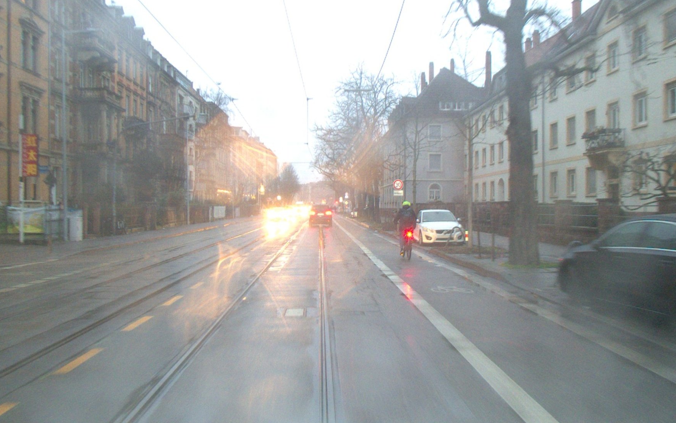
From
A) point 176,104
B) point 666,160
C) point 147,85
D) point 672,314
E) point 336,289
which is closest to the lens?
point 672,314

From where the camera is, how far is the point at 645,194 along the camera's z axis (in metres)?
28.7

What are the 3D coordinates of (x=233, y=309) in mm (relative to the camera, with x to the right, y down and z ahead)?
(-1643, 1469, 9769)

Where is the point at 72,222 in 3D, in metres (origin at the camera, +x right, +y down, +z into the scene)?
(-11.67, 0.46, 27.20)

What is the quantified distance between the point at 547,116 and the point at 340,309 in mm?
35099

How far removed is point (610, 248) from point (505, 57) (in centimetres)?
664

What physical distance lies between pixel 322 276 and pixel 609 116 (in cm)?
2385

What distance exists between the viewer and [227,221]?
73404mm

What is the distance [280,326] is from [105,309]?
3.31 m

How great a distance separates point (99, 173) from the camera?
46.5 meters

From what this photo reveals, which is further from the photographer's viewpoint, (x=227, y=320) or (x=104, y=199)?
(x=104, y=199)

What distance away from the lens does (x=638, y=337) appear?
7.67 m

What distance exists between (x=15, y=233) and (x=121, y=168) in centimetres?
1851

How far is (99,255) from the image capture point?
23.2m

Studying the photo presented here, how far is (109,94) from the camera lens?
143 feet

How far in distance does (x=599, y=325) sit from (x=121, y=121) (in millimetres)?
43622

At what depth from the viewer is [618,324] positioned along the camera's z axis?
8.62 m

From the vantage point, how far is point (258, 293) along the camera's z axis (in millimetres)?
11782

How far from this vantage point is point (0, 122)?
3287 centimetres

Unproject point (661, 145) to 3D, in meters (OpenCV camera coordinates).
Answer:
(14.28, -2.76, 27.32)

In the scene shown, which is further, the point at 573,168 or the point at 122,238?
the point at 573,168

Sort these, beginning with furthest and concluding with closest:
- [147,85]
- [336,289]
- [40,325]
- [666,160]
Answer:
1. [147,85]
2. [666,160]
3. [336,289]
4. [40,325]

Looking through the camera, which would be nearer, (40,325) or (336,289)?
(40,325)
